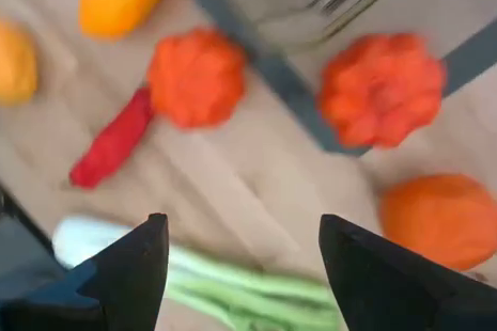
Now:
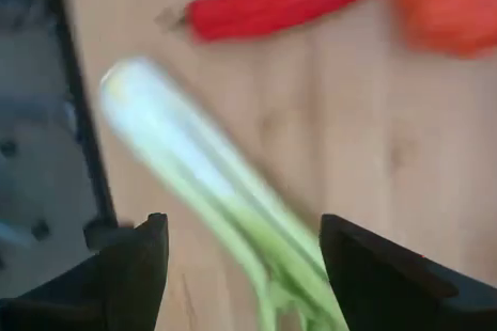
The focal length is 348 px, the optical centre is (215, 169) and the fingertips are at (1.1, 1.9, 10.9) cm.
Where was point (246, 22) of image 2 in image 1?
[104, 166]
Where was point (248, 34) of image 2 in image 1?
[110, 171]
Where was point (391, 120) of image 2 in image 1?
[236, 168]
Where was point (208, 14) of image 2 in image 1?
[82, 173]
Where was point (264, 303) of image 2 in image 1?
out of view
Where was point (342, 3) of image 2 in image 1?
[146, 126]
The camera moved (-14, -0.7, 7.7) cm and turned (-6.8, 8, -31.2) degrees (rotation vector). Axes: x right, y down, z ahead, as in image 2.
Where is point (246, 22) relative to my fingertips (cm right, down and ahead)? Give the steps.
Match in image 1: (104, 166)
Lens distortion: small
Without the rotation = (104, 166) rotated by (6.8, -8, 31.2) degrees = (78, 50)
Disparity in x = 78 − 246 = -168 px
Pixels from centre = 78 − 215 = -137 px
Depth = (focal length × move right − pixels from centre × move ahead) / disparity = (348 × (-14) − (-137) × 7.7) / (-168) = (-4872 − (-1054.9)) / (-168) = -3817.1 / (-168) = 22.7 cm
Right of the camera = (x − centre x) × depth / focal length = (246 − 215) × 22.7 / 348 = 2.0 cm
Down from the camera = (y − centre y) × depth / focal length = (22 − 169) × 22.7 / 348 = -9.6 cm
From the fingertips = (right, down, depth) − fingertips = (2.0, -9.6, 22.7) − (1.1, 1.9, 10.9) = (0.9, -11.5, 11.8) cm
Between the fingers? no
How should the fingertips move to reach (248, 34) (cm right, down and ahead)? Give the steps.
Match in image 1: (110, 171)
Lens distortion: small
Without the rotation = (110, 171) rotated by (6.8, -8, 31.2) degrees = (81, 58)
Disparity in x = 81 − 248 = -167 px
Pixels from centre = 81 − 215 = -134 px
Depth = (focal length × move right − pixels from centre × move ahead) / disparity = (348 × (-14) − (-134) × 7.7) / (-167) = (-4872 − (-1031.8)) / (-167) = -3840.2 / (-167) = 23.0 cm
Right of the camera = (x − centre x) × depth / focal length = (248 − 215) × 23.0 / 348 = 2.2 cm
Down from the camera = (y − centre y) × depth / focal length = (34 − 169) × 23.0 / 348 = -8.9 cm
From the fingertips = (right, down, depth) − fingertips = (2.2, -8.9, 23.0) − (1.1, 1.9, 10.9) = (1.1, -10.8, 12.1) cm
Between the fingers? no
